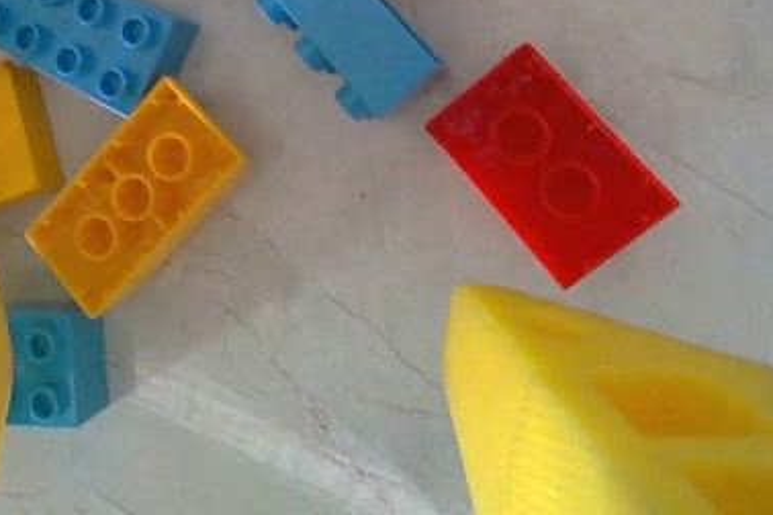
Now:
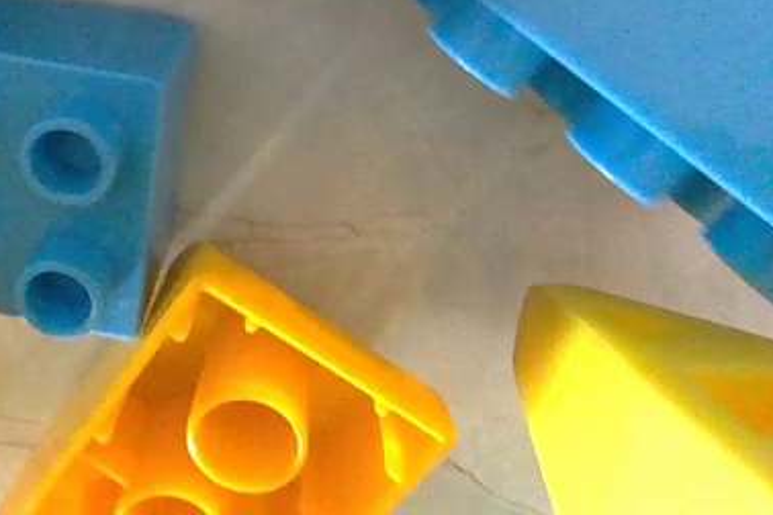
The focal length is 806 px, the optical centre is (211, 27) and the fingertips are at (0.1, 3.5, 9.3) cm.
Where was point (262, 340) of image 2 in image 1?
[182, 109]
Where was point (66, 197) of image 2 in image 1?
[128, 44]
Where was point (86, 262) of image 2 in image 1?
[126, 72]
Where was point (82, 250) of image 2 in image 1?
[126, 66]
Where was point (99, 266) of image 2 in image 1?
[130, 75]
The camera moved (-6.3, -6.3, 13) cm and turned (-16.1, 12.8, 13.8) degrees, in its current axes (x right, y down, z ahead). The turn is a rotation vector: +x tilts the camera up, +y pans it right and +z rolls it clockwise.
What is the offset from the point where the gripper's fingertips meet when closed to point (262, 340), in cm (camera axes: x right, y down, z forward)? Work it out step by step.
In image 1: (182, 109)
Lens distortion: small
Corrected for the turn = (182, 109) rotated by (16.1, -12.8, -13.8) degrees = (-10, -92)
Parallax in y = -92 − 340 = -432 px
Pixels from centre = -92 − 27 = -119 px
Depth = (focal length × move down − pixels from centre × move ahead) / parallax = (806 × (-6.3) − (-119) × 13) / (-432) = (-5077.8 − (-1547)) / (-432) = -3530.8 / (-432) = 8.2 cm
Right of the camera = (x − centre x) × depth / focal length = (262 − 211) × 8.2 / 806 = 0.5 cm
Down from the camera = (y − centre y) × depth / focal length = (340 − 27) × 8.2 / 806 = 3.2 cm
From the fingertips = (right, down, depth) − fingertips = (0.5, 3.2, 8.2) − (0.1, 3.5, 9.3) = (0.4, -0.3, -1.1) cm
Between the fingers? yes
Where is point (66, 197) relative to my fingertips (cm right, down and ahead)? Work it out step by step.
In image 1: (128, 44)
Lens distortion: small
Corrected for the turn = (128, 44) rotated by (16.1, -12.8, -13.8) degrees = (-88, -147)
Parallax in y = -147 − 197 = -344 px
Pixels from centre = -147 − 27 = -174 px
Depth = (focal length × move down − pixels from centre × move ahead) / parallax = (806 × (-6.3) − (-174) × 13) / (-344) = (-5077.8 − (-2262)) / (-344) = -2815.8 / (-344) = 8.2 cm
Right of the camera = (x − centre x) × depth / focal length = (66 − 211) × 8.2 / 806 = -1.5 cm
Down from the camera = (y − centre y) × depth / focal length = (197 − 27) × 8.2 / 806 = 1.7 cm
From the fingertips = (right, down, depth) − fingertips = (-1.5, 1.7, 8.2) − (0.1, 3.5, 9.3) = (-1.6, -1.8, -1.1) cm
Between the fingers? no
